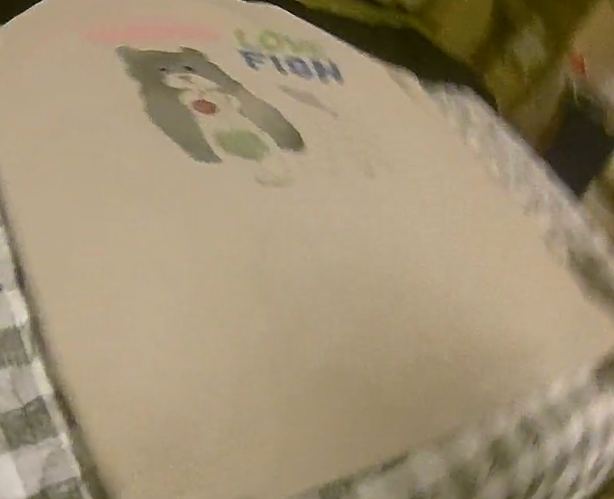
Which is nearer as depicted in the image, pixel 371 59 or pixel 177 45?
pixel 177 45

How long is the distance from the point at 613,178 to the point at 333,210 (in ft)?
6.350

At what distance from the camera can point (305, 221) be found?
0.309m

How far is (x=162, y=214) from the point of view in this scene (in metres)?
0.266

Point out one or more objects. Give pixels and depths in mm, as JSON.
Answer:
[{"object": "shirt", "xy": [284, 284], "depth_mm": 270}]

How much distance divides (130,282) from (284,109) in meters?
0.194

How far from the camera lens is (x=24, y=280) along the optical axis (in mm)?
213

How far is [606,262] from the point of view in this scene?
50.3cm

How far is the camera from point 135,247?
24.6cm

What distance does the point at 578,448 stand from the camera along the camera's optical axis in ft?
1.082

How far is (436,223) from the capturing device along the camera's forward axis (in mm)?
372

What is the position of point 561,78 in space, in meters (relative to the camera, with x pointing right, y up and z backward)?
(0.844, 0.593, -1.775)

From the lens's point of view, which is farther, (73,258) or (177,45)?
(177,45)

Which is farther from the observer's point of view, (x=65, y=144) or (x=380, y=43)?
(x=380, y=43)

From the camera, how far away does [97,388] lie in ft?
0.635

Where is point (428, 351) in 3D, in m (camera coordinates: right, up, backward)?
(0.061, -0.048, -0.286)

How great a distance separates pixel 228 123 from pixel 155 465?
0.216 meters

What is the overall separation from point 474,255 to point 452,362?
0.331ft
